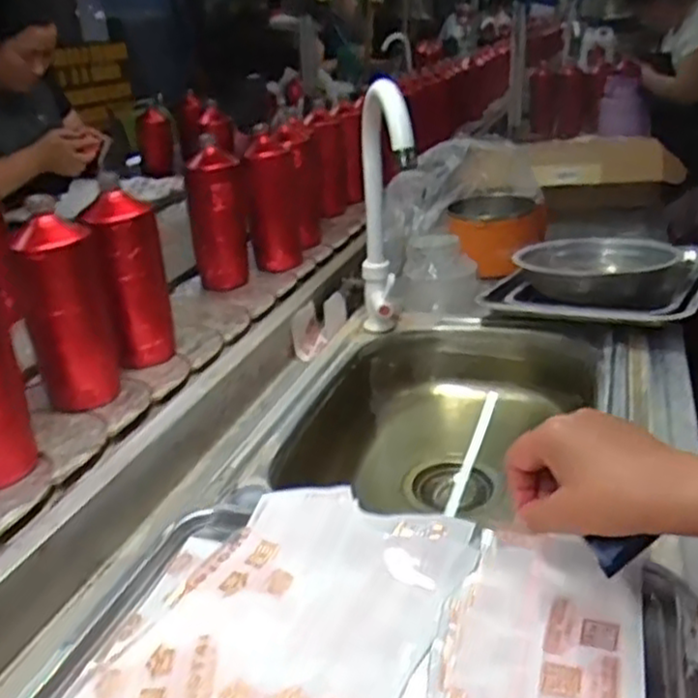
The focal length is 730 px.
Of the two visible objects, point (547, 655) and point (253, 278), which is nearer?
point (547, 655)

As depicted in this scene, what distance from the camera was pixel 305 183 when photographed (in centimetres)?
122.4

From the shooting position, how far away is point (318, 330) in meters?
1.010

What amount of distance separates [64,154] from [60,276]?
3.935 ft

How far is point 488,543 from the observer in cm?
51.7

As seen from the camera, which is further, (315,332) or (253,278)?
(253,278)

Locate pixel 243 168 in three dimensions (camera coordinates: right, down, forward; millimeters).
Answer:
(-158, -270, 1086)

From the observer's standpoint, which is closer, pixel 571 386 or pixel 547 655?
pixel 547 655

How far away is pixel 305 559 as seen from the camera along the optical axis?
1.793ft

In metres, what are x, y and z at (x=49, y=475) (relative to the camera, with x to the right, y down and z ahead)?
(-0.263, 0.111, 0.638)

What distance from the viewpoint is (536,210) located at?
1.067 meters

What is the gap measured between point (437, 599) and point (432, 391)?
0.392m

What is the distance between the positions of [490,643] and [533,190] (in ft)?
3.200

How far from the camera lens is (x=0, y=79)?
1785mm

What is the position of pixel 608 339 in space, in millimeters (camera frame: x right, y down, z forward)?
(308, -11, 862)

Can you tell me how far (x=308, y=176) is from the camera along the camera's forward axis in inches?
48.96

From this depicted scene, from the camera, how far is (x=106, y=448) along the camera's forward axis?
69.0cm

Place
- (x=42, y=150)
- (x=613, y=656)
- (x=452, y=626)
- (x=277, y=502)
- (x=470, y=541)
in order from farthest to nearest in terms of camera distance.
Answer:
(x=42, y=150) → (x=277, y=502) → (x=470, y=541) → (x=452, y=626) → (x=613, y=656)

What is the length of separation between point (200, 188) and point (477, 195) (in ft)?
1.483

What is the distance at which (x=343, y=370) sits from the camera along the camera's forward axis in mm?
880

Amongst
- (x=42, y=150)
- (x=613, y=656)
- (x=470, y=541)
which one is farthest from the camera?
(x=42, y=150)

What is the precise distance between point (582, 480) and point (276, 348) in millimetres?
544

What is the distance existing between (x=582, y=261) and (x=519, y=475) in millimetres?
617
